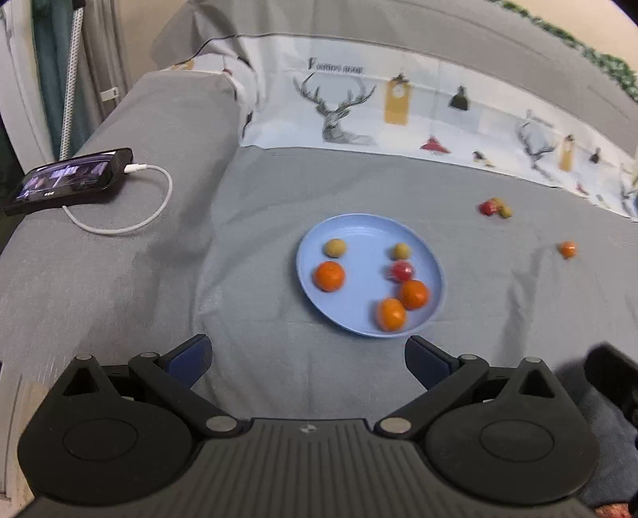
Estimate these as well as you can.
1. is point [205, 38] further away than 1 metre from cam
no
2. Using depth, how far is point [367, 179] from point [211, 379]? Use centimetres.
Around 43 centimetres.
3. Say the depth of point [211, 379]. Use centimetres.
About 28 centimetres from the camera.
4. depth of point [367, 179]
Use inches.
I'd estimate 21 inches.
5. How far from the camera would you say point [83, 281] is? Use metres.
About 0.18 metres.
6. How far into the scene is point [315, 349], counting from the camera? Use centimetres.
Roughly 32 centimetres from the viewpoint.
